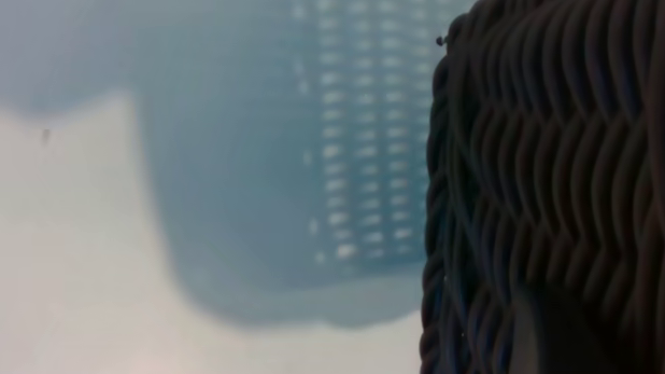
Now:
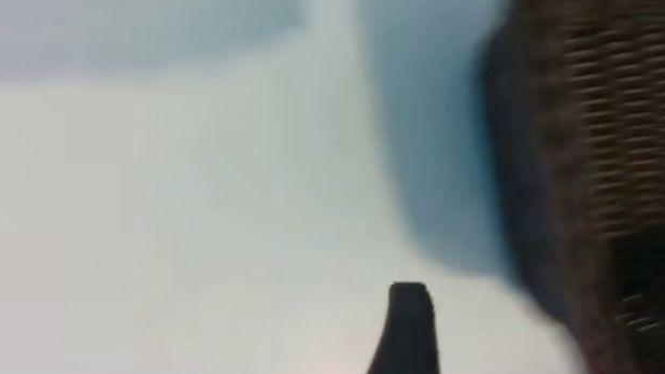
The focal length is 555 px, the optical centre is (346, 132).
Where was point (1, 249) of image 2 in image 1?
out of view
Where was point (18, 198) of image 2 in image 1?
out of view
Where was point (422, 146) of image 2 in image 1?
[406, 82]
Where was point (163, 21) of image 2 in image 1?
out of view
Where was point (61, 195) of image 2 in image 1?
out of view
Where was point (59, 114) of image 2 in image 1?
out of view
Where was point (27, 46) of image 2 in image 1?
out of view
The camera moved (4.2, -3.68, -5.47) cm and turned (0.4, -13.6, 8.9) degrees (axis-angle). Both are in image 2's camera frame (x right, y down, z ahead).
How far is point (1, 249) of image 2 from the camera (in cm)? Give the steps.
Same point in image 1: out of view, so can't triangulate
Estimated depth ≈ 24.3 cm
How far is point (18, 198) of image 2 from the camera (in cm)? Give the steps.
Same point in image 1: out of view, so can't triangulate
Estimated depth ≈ 24.2 cm
